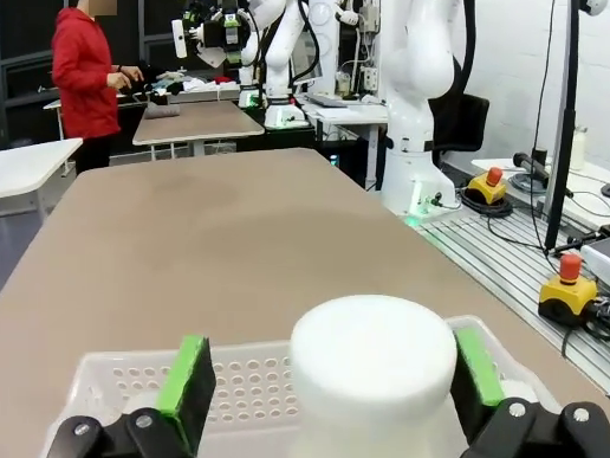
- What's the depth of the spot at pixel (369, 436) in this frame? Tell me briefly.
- About 10.1 centimeters.
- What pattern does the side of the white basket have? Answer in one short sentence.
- It has rows of small rounded holes.
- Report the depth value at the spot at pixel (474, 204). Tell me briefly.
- 105.0 centimeters, roughly.
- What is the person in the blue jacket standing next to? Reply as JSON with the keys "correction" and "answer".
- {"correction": "The person's jacket is red, not blue.", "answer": "a table"}
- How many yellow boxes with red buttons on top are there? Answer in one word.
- Two
